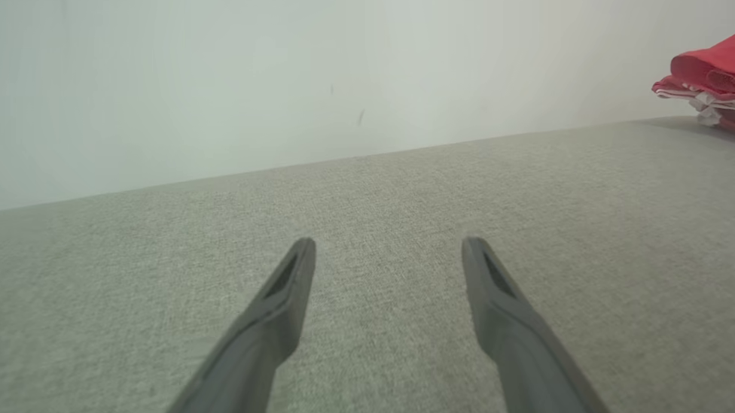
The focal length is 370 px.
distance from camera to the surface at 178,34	39.4cm.
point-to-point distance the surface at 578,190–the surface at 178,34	40.6cm.
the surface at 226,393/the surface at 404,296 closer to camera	The surface at 226,393.
